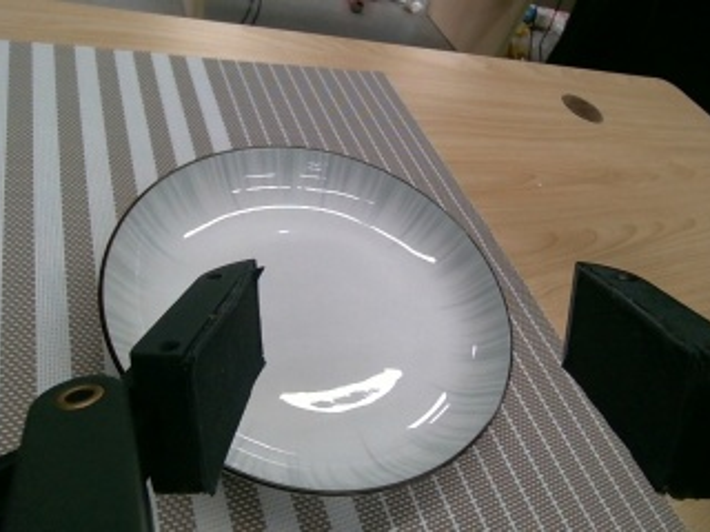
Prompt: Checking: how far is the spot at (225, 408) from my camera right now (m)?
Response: I'd say 0.081 metres.

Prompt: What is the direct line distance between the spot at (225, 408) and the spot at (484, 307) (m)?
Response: Straight line: 0.180 metres.

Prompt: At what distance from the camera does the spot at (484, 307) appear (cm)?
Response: The camera is 23.9 centimetres from the spot at (484, 307).

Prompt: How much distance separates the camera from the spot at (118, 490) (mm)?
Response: 49 millimetres, roughly.

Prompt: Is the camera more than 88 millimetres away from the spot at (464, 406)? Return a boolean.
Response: true

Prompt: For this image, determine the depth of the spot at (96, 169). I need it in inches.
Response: The camera is 10.0 inches from the spot at (96, 169).

